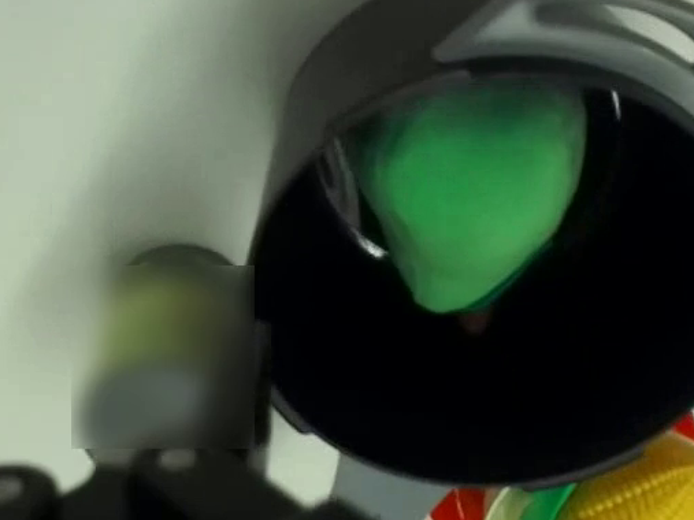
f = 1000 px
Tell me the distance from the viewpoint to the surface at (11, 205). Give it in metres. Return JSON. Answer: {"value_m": 0.294}
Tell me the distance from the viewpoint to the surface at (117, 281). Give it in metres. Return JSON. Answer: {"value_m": 0.309}
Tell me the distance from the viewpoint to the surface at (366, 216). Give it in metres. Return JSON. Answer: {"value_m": 0.294}
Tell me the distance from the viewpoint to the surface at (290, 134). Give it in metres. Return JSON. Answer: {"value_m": 0.230}
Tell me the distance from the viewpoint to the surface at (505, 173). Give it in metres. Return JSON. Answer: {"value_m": 0.222}
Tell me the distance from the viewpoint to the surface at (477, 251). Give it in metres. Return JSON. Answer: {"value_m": 0.235}
